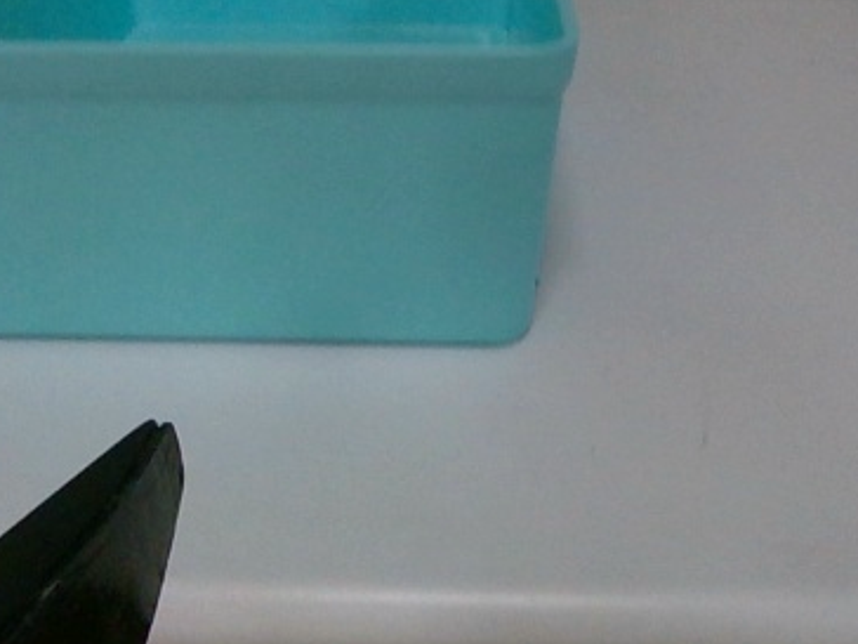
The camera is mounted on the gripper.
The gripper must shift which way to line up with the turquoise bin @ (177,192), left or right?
left
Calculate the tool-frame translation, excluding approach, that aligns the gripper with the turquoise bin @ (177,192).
3.7 in to the left, 2.5 in down
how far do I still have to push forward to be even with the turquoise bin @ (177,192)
6.9 in
